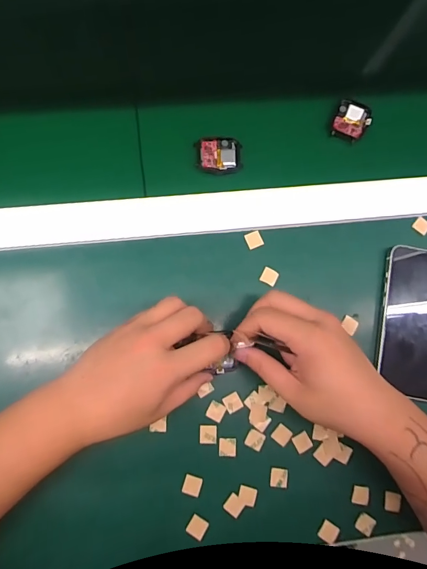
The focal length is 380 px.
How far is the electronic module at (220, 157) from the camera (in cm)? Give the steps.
Opposite edges: (197, 155), (239, 155)
Actual size ≈ 4.3 cm
Apparent size = 239 − 197 = 42 px
Distance from the camera = focal length × actual size / apparent size = 380 × 4.3 / 42 = 38.9 cm
